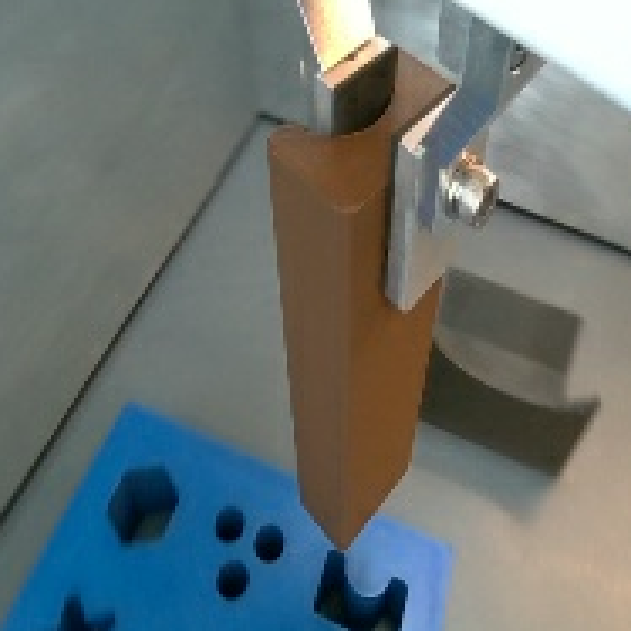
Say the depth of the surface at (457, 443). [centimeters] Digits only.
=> 41.0
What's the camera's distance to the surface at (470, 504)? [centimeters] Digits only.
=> 38.4
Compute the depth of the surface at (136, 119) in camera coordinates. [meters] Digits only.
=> 0.467
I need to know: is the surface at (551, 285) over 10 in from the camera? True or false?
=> True
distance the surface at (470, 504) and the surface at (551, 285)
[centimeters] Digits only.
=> 20.9
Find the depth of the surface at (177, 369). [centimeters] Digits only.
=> 44.0
